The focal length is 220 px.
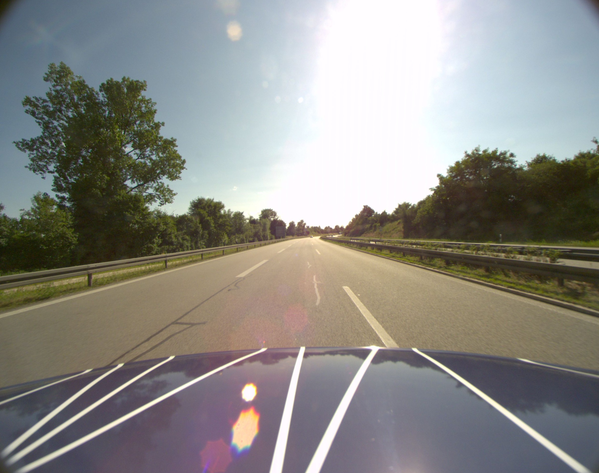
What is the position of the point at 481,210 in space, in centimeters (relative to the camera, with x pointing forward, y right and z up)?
(3288, 2795, 394)

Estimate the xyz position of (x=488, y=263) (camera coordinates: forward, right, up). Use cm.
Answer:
(639, 565, -80)

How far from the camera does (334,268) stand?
420 inches

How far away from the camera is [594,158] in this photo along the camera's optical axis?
2229cm

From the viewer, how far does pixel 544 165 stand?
24.7 metres

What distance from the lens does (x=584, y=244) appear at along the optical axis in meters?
15.5

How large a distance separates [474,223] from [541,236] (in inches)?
515

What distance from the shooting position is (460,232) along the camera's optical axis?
35.3 meters

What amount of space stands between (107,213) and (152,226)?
841 centimetres

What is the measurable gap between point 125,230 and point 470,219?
5553 cm

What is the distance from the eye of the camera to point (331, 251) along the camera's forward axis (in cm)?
2142

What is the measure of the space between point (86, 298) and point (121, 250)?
29.9 metres

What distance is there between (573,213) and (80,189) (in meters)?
61.4

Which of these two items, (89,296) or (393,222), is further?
(393,222)

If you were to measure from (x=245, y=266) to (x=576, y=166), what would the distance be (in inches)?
1472

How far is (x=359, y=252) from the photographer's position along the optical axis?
771 inches

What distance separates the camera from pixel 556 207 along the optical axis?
23856mm

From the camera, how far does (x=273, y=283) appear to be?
7.75 metres

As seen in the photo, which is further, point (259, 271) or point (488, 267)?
point (259, 271)

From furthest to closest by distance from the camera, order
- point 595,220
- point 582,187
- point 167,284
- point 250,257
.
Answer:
point 582,187, point 595,220, point 250,257, point 167,284

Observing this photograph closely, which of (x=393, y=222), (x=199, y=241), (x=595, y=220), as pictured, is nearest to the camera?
(x=595, y=220)

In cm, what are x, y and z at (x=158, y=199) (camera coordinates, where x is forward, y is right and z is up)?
(4542, -2903, 764)

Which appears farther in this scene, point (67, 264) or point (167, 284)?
point (67, 264)
